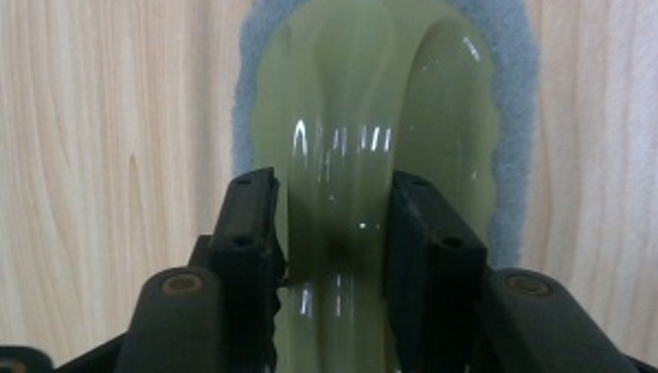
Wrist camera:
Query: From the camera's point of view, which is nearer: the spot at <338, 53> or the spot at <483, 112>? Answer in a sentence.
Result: In the depth comparison of the spot at <338, 53> and the spot at <483, 112>, the closer one is the spot at <338, 53>.
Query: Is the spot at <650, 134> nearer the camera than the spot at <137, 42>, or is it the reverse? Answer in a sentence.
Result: Checking the spot at <650, 134> against the spot at <137, 42>, the one with less depth is the spot at <650, 134>.
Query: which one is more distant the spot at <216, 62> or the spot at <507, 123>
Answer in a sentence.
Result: Between the spot at <216, 62> and the spot at <507, 123>, the more distant from the lens is the spot at <216, 62>.
